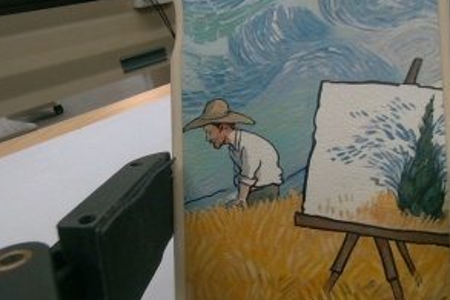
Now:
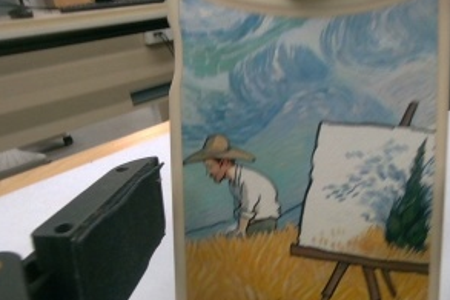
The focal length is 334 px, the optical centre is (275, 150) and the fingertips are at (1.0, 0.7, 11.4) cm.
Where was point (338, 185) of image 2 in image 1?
[343, 147]
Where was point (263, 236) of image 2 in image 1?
[265, 204]
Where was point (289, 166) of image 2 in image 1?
[291, 128]
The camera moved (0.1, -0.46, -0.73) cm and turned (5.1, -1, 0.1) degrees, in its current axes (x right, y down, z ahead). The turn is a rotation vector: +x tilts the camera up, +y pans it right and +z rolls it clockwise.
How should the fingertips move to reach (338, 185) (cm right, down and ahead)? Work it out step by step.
Same point in image 1: (343, 147)
Lens distortion: small
Corrected for the turn = (343, 147) rotated by (-5.1, 1, -0.1) degrees = (349, 177)
Parallax in x = 349 - 338 = 11 px
Pixels from centre = 349 - 275 = 74 px
Depth = (focal length · move right - pixels from centre · move ahead) / parallax = (334 · 0.1 - 74 · (-0.73)) / 11 = (33.4 - (-54.02)) / 11 = 87.42 / 11 = 7.9 cm
Right of the camera = (x - centre x) · depth / focal length = (338 - 275) · 7.9 / 334 = 1.5 cm
Down from the camera = (y - centre y) · depth / focal length = (185 - 150) · 7.9 / 334 = 0.8 cm
From the fingertips = (right, down, depth) - fingertips = (1.5, 0.8, 7.9) - (1.0, 0.7, 11.4) = (0.5, 0.1, -3.5) cm
Between the fingers? maybe
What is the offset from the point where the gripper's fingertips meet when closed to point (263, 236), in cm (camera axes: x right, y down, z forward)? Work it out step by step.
Same point in image 1: (265, 204)
Lens distortion: small
Corrected for the turn = (265, 204) rotated by (-5.1, 1, -0.1) degrees = (271, 235)
Parallax in x = 271 - 263 = 8 px, too small to triangulate
Estimated depth ≈ 8.3 cm
Right of the camera = (x - centre x) · depth / focal length = (263 - 275) · 8.3 / 334 = -0.3 cm
Down from the camera = (y - centre y) · depth / focal length = (236 - 150) · 8.3 / 334 = 2.1 cm
From the fingertips = (right, down, depth) - fingertips = (-0.3, 2.1, 8.3) - (1.0, 0.7, 11.4) = (-1.3, 1.4, -3.1) cm
Between the fingers? maybe
